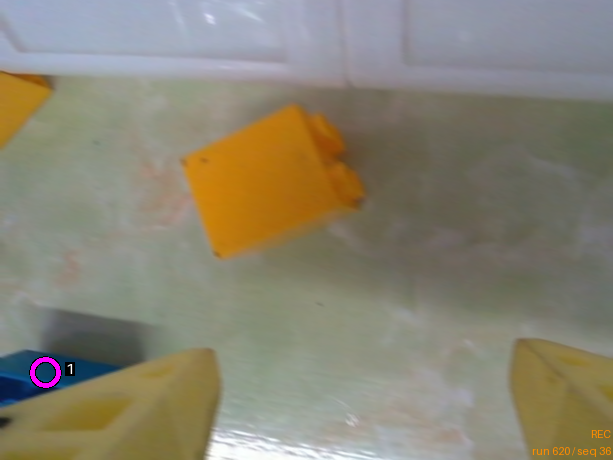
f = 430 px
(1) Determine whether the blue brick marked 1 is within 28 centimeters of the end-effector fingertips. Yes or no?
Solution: yes
